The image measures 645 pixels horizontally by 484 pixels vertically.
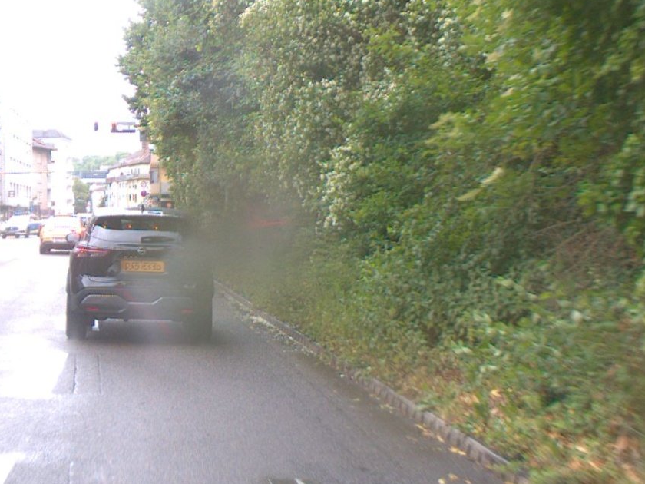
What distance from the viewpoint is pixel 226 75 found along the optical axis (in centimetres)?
2482

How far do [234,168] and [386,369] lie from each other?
13869mm

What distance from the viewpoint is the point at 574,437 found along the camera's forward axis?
7418mm

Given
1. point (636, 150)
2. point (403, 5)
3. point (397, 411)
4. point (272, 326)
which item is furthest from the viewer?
point (272, 326)

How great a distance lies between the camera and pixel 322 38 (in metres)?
17.6

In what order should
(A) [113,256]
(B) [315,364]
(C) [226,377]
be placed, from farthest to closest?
1. (A) [113,256]
2. (B) [315,364]
3. (C) [226,377]

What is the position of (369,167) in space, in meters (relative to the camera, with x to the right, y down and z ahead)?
(0.52, -0.80, 14.10)

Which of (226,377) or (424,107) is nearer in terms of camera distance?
(226,377)

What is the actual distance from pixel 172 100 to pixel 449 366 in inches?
822

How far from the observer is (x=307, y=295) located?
1660 cm

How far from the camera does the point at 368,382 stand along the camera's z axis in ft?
38.4

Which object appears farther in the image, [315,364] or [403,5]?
[403,5]

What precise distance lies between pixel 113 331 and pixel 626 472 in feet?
29.9

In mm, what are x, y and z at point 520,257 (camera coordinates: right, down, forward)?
(1758, 130, 11353)

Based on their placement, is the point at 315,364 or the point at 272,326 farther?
the point at 272,326

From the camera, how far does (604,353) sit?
288 inches

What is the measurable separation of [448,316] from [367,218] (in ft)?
6.47

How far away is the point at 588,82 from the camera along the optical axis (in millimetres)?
7125

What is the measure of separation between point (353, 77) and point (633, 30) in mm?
9379

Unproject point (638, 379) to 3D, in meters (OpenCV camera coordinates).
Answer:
(1.67, 0.69, 6.86)

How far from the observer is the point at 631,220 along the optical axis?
23.3 ft

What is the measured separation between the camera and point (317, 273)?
16044mm

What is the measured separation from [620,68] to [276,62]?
11.2 metres
